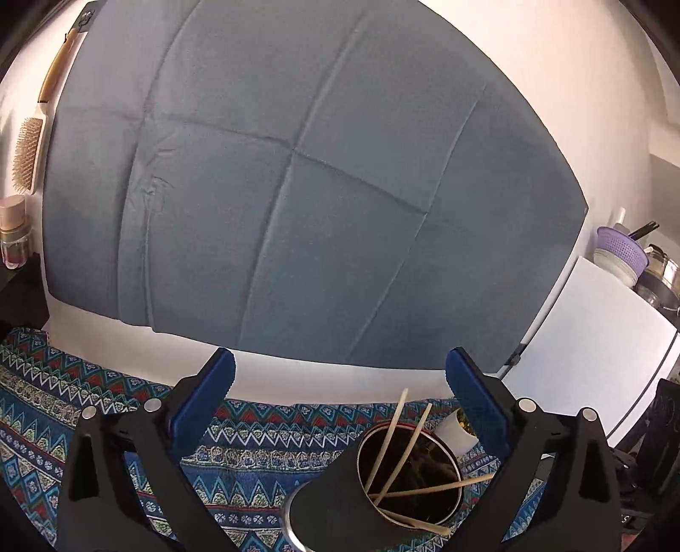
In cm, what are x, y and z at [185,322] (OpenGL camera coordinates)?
(-23.0, -6.8, -34.0)

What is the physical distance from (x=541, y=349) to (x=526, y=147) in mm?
644

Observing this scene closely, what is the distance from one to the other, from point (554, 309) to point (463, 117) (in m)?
0.71

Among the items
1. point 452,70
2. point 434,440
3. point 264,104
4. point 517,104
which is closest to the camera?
point 434,440

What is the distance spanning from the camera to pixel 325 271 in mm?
362

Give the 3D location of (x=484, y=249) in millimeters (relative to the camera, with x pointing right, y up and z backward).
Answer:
(269, 52, -430)

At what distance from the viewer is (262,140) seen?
0.26 m

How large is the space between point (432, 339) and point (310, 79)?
50.0cm

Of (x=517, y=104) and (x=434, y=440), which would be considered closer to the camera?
(x=434, y=440)

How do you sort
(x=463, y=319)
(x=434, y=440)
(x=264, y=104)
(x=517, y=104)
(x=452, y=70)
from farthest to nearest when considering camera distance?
(x=463, y=319)
(x=517, y=104)
(x=452, y=70)
(x=264, y=104)
(x=434, y=440)

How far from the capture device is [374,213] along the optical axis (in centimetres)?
34.1

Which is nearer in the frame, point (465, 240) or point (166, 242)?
point (166, 242)

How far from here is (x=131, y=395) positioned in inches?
8.92

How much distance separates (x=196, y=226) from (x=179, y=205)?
35 millimetres

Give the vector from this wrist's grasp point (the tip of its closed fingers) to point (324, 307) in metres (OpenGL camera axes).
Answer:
(-0.022, -0.011, -0.261)

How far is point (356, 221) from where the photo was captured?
1.110ft

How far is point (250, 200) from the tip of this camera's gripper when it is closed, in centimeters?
22.7

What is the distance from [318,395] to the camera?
1.360ft

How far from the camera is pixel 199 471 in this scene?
0.646ft

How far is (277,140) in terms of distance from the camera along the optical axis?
264 mm

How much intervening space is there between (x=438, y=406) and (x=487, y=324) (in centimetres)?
23.0

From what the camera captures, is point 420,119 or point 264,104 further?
point 420,119

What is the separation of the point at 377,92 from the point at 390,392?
52.5cm

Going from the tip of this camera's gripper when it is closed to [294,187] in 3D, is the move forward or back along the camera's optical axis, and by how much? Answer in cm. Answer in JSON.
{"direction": "forward", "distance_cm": 16.5}

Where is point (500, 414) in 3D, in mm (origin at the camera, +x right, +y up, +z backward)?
(51, -43, -63)

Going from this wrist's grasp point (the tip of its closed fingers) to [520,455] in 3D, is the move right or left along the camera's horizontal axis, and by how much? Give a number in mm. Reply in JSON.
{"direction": "right", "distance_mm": 47}

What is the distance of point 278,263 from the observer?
13.27 inches
